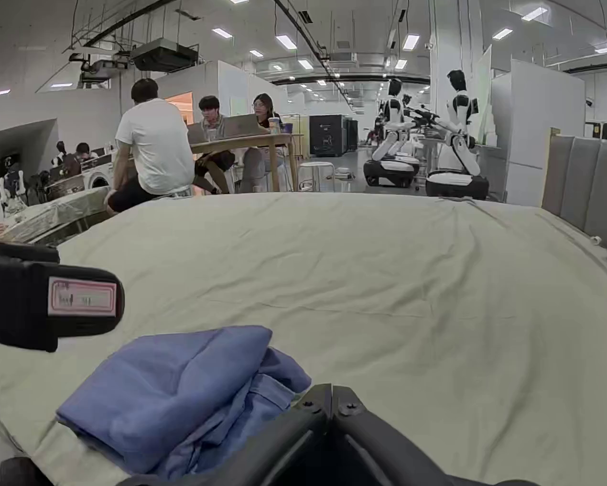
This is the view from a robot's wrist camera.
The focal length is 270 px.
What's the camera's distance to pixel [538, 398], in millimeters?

179 mm

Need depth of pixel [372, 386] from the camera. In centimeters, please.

24.5 cm

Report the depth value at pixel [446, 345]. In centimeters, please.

28.3 cm

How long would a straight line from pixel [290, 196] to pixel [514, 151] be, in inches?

106.3 in

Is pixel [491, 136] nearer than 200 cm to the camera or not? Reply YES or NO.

NO

